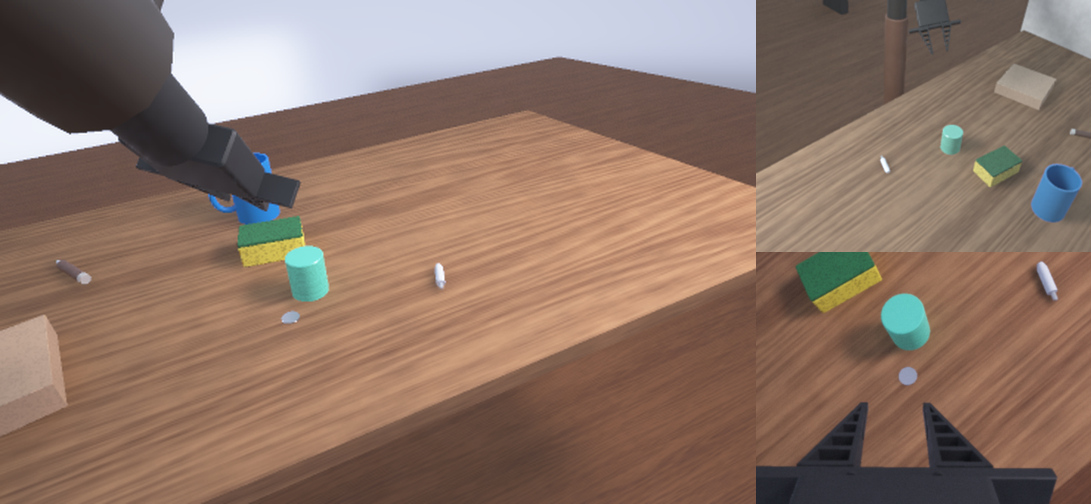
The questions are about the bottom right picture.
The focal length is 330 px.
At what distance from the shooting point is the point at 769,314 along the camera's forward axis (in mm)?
450

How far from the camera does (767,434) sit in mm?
404

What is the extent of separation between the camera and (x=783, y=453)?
395 mm

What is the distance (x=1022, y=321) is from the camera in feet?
1.301

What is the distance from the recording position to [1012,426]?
36.8cm
